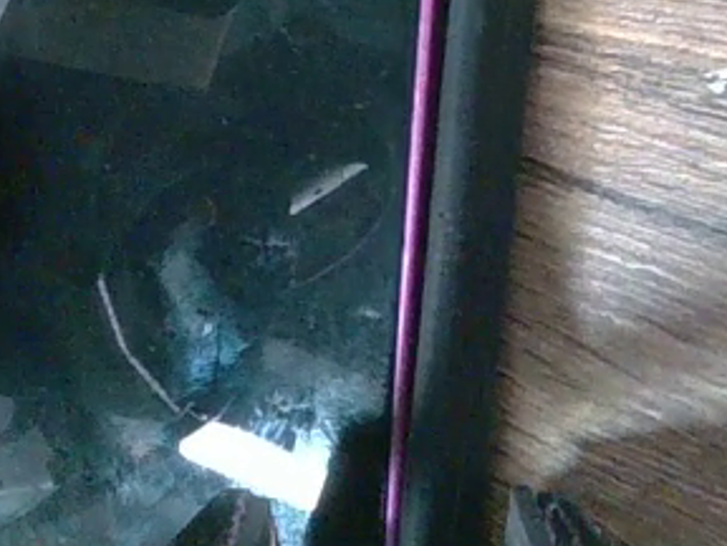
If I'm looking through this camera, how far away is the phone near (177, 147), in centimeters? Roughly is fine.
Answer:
Roughly 11 centimeters from the viewpoint.
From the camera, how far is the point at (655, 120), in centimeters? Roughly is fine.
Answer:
Maybe 9 centimeters.
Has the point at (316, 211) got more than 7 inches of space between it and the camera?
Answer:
No
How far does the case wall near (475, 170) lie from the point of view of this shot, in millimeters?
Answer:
Its depth is about 86 millimeters.
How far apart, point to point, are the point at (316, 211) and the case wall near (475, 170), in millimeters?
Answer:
Estimated: 17 millimeters.
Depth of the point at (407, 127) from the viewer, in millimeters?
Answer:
The camera is 86 millimeters from the point at (407, 127).
